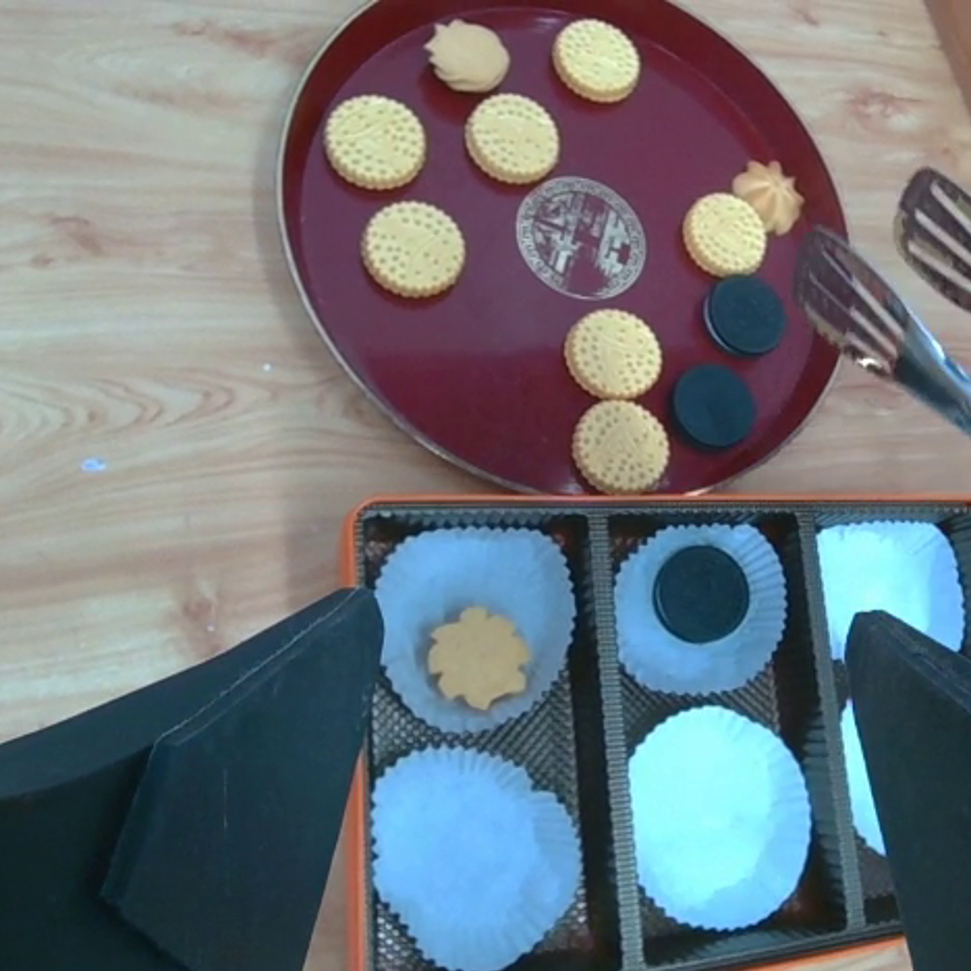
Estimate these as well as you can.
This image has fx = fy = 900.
Input: Estimate how much forward motion is left before the fingertips draw level with the golden cookie near (374, 135). Tell me briefly.
Output: Approximately 333 mm.
Input: Is the dark red plate near (575, 237) to your left, gripper-wise?
Output: Yes.
Input: How far ahead along the tool axis is the black cookie near (698, 586) from the TCP? Tell me briefly.
Output: Roughly 167 mm ahead of the tips.
Input: From the tips of the fingers, how far forward along the approach axis is the dark red plate near (575, 237)? Tell me briefly.
Output: Around 326 mm to go.
Input: how much do we shift the wrist sideways to center the fingers on the golden cookie near (374, 135)
Tell me briefly.
Output: Something like 122 mm to the left.
Input: distance left right from fingers to the black cookie near (698, 586)? Reply in plain English.
Output: 38 mm to the right to line up with the black cookie near (698, 586).
